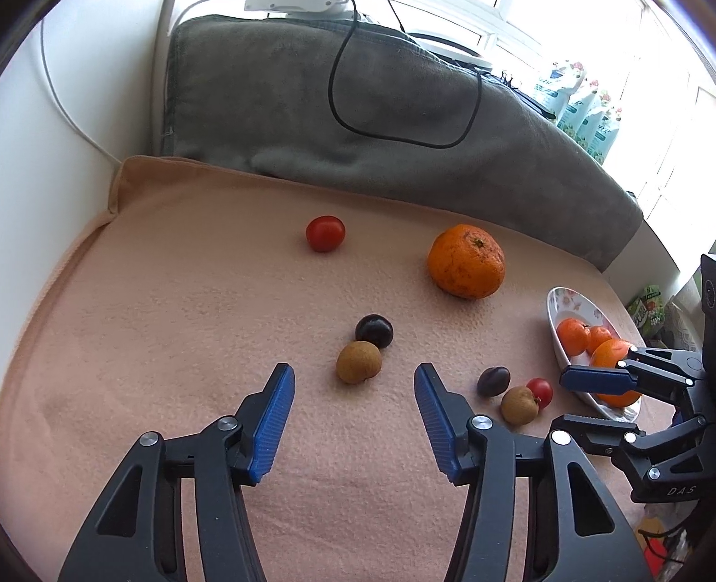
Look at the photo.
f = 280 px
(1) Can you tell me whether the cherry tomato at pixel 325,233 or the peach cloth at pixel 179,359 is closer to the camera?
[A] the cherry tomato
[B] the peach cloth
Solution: [B]
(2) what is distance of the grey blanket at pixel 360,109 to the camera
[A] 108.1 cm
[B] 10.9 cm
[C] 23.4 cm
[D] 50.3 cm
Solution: [C]
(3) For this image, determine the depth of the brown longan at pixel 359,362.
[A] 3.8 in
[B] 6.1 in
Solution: [B]
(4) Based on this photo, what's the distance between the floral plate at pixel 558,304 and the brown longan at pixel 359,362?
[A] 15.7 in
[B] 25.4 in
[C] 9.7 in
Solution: [C]
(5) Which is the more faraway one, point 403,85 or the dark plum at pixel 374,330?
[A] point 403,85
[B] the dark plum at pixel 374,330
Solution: [A]
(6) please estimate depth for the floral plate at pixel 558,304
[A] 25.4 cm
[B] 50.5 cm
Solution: [A]
